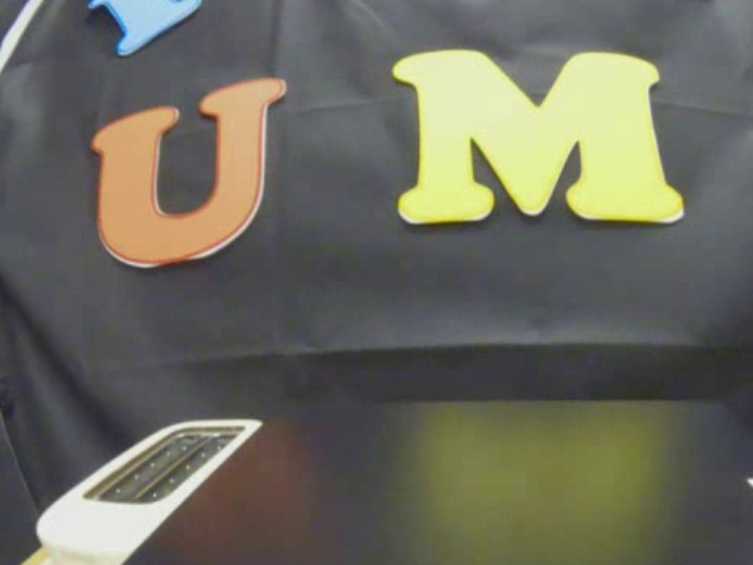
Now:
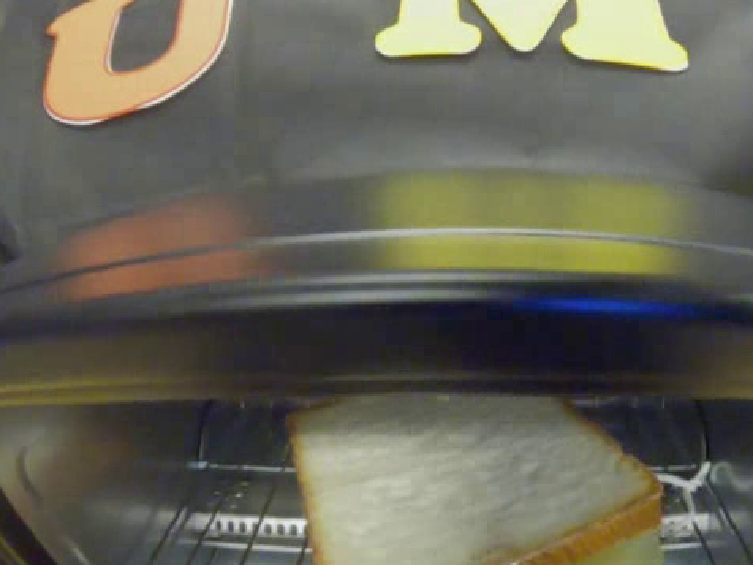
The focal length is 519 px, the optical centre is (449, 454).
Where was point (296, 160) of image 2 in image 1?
[335, 328]
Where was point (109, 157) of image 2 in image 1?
[165, 304]
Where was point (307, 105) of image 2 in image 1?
[342, 273]
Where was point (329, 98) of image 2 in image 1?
[362, 268]
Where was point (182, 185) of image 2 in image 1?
[233, 342]
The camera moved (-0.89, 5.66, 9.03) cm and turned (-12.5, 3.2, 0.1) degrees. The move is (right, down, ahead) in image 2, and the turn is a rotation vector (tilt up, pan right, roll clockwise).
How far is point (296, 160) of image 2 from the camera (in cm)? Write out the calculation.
In image 1: (335, 328)
Lens distortion: too large to triangulate
Depth ≈ 44.4 cm
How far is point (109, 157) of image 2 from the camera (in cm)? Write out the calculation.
In image 1: (165, 304)
Lens distortion: too large to triangulate
Depth ≈ 41.4 cm
